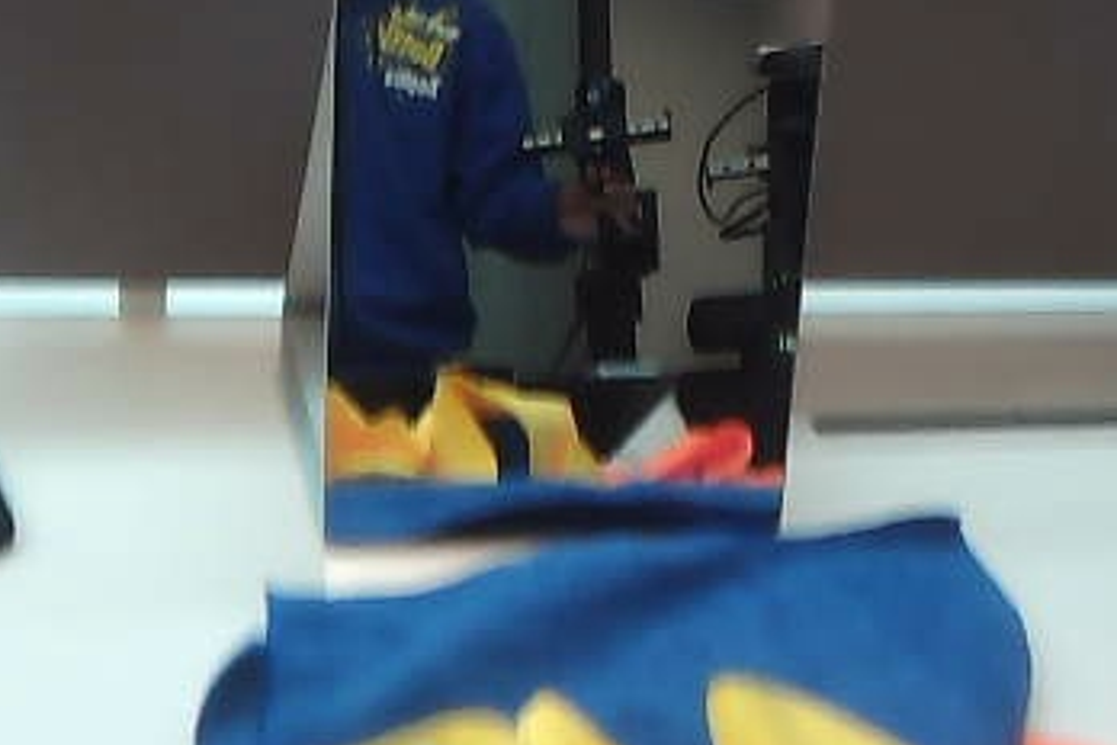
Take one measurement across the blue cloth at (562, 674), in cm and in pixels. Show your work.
True size ≈ 29.4 cm
Edge pixels: (210, 693), (1024, 650)
Size in the image = sqrt((1024 - 210)^2 + (693 - 650)^2) = 815 px
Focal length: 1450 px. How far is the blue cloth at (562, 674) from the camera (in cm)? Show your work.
Distance from the camera = focal length * true size / size in the image = 1450 * 29.4 / 815 = 52.3 cm
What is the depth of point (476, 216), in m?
0.569
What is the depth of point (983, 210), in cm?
82.2
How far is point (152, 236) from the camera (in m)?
0.707
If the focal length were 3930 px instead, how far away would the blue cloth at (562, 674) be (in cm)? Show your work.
Distance from the camera = focal length * true size / size in the image = 3930 * 29.4 / 815 = 141.8 cm
